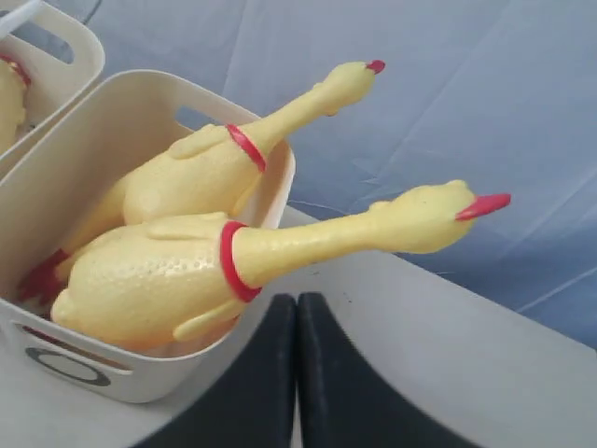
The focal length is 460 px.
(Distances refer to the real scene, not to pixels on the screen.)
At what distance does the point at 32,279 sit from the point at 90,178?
100 mm

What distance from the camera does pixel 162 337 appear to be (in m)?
0.29

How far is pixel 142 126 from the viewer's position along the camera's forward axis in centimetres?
46.0

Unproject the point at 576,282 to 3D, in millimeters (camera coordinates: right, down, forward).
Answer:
(413, 115, 684)

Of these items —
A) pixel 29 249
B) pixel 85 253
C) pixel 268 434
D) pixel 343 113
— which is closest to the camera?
pixel 268 434

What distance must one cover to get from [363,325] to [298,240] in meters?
0.28

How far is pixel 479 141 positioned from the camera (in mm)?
567

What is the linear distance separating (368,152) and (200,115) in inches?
10.06

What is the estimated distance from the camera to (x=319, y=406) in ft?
0.23

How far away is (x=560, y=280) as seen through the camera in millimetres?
693

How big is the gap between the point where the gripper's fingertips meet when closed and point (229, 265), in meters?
0.16

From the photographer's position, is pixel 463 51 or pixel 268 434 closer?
pixel 268 434

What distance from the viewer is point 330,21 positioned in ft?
1.72

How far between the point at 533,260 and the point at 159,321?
23.00 inches

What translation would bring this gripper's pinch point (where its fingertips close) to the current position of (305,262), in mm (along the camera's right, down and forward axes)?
(6, 3, 156)

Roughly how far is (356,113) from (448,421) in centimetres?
37.2

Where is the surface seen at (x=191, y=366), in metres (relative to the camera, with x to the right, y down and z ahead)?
(-0.072, 0.111, 0.318)

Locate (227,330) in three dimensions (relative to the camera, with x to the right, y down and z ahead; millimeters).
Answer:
(-46, 83, 303)

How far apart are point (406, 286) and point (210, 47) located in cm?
39.6

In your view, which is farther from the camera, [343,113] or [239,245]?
[343,113]

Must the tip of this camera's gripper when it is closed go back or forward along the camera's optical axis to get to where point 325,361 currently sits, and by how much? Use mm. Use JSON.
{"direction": "back", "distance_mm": 37}

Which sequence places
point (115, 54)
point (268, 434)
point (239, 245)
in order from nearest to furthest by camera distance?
point (268, 434), point (239, 245), point (115, 54)

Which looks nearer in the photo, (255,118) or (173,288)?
(173,288)

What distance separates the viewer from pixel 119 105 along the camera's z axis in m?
0.42

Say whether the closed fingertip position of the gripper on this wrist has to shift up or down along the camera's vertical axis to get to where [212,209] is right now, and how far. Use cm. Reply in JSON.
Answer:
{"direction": "up", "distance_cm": 2.8}

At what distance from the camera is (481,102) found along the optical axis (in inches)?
20.89

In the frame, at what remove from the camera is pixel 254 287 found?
286mm
